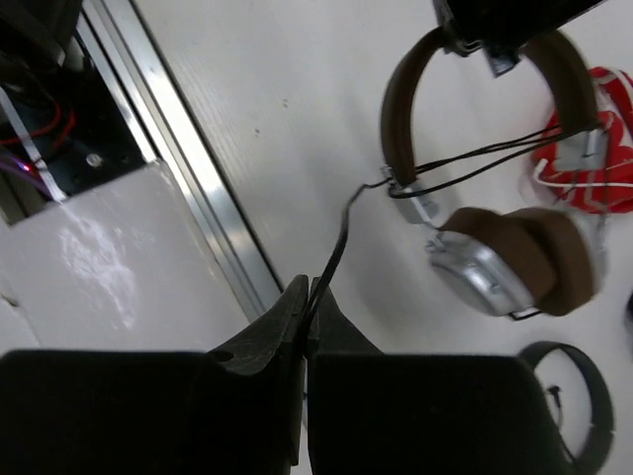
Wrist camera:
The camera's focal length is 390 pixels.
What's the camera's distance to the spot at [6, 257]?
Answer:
Approximately 299 mm
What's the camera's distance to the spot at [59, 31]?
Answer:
Approximately 228 mm
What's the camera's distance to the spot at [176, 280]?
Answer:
Approximately 331 mm
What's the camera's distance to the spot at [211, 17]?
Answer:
Approximately 362 mm
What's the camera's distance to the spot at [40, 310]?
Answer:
Approximately 302 mm
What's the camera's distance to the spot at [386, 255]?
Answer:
Approximately 393 mm
